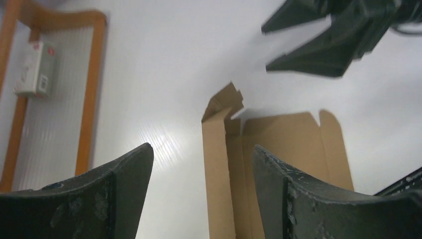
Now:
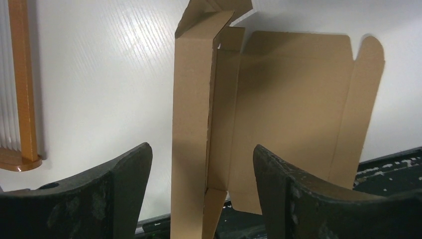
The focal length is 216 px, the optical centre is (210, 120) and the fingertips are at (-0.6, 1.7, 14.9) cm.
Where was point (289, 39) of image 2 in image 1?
[272, 121]
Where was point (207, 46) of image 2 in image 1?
[221, 124]
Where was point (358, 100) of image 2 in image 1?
[334, 153]
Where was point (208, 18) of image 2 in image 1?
[218, 112]
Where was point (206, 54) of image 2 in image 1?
[221, 128]
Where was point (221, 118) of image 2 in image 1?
[237, 186]
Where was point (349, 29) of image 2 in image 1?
[308, 108]
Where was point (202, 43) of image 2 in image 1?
[217, 122]
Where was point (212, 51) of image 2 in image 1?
[224, 126]
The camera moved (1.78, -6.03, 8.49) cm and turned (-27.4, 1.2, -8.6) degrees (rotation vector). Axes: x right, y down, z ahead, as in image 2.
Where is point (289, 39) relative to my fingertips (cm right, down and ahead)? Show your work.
Match in image 1: (272, 121)
Lens distortion: small
Corrected for the turn = (272, 121) rotated by (27.4, -1.2, 8.6) degrees = (281, 21)
Shift in y = 21 - 39 = -18 px
Pixels from centre = 21 - 120 = -99 px
Depth = (focal length · move down - pixels from centre · move ahead) / shift = (216 · (-6.03) - (-99) · 8.49) / (-18) = (-1302.48 - (-840.51)) / (-18) = -461.97 / (-18) = 25.7 cm
Right of the camera ≈ 9.5 cm
Down from the camera ≈ -9.8 cm
From the fingertips = (right, down, depth) - fingertips = (9.5, -9.8, 25.7) - (-0.6, 1.7, 14.9) = (10.1, -11.5, 10.8) cm
Between the fingers? no
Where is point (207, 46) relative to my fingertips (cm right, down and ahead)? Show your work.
Match in image 1: (221, 124)
Lens distortion: small
Corrected for the turn = (221, 124) rotated by (27.4, -1.2, 8.6) degrees = (225, 15)
Shift in y = 15 - 46 = -31 px
Pixels from centre = 15 - 120 = -105 px
Depth = (focal length · move down - pixels from centre · move ahead) / shift = (216 · (-6.03) - (-105) · 8.49) / (-31) = (-1302.48 - (-891.45)) / (-31) = -411.03 / (-31) = 13.3 cm
Right of the camera = (x - centre x) · depth / focal length = (207 - 210) · 13.3 / 216 = -0.2 cm
Down from the camera = (y - centre y) · depth / focal length = (46 - 120) · 13.3 / 216 = -4.6 cm
From the fingertips = (right, down, depth) - fingertips = (-0.2, -4.6, 13.3) - (-0.6, 1.7, 14.9) = (0.4, -6.3, -1.6) cm
Between the fingers? no
